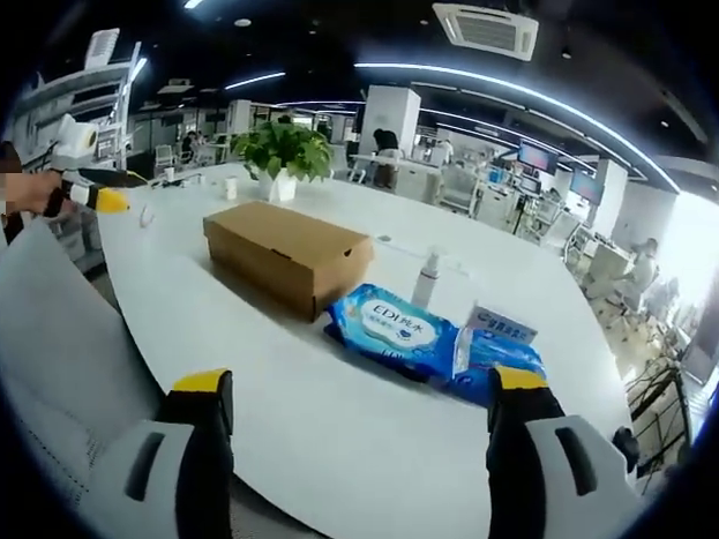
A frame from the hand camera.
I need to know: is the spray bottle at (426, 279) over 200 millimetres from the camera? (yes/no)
Yes.
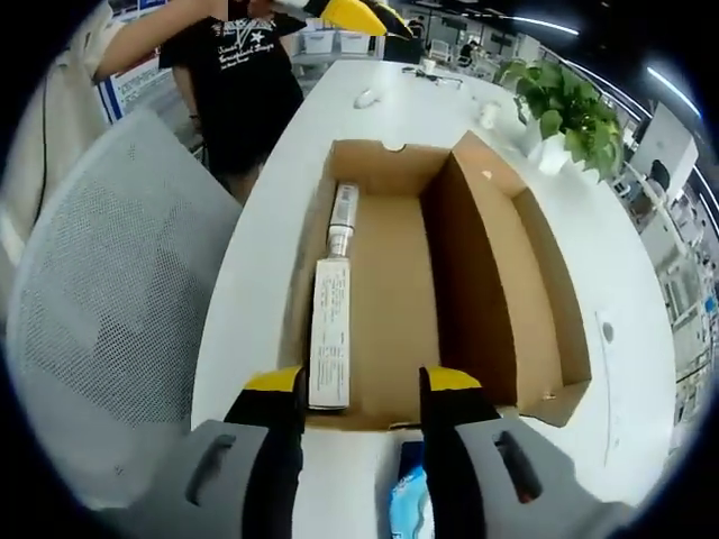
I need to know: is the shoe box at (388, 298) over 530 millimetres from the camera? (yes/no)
No.
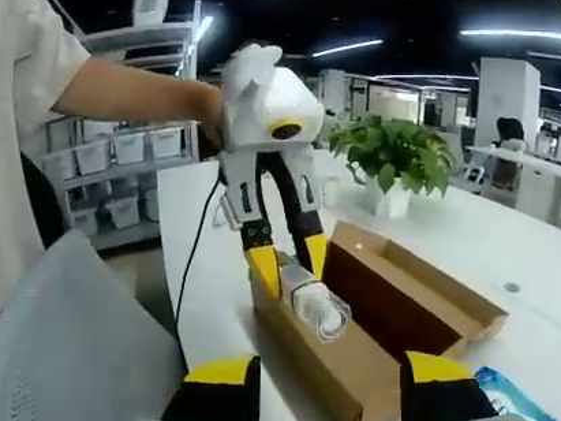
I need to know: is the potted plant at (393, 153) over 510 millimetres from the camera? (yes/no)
Yes.
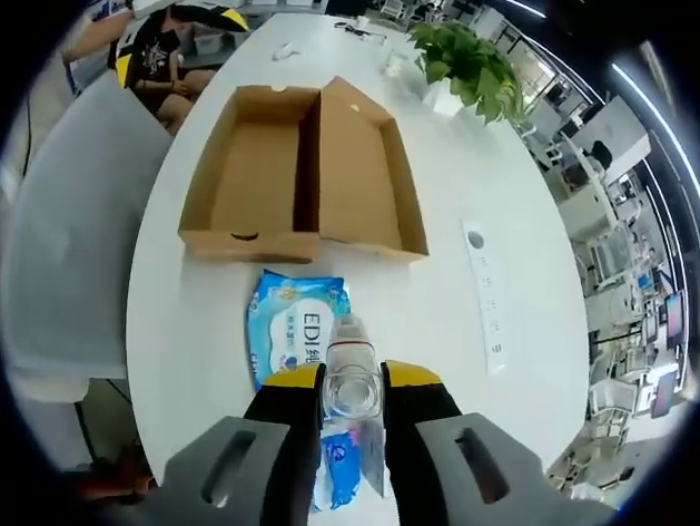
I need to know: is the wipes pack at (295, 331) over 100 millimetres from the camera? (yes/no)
Yes.
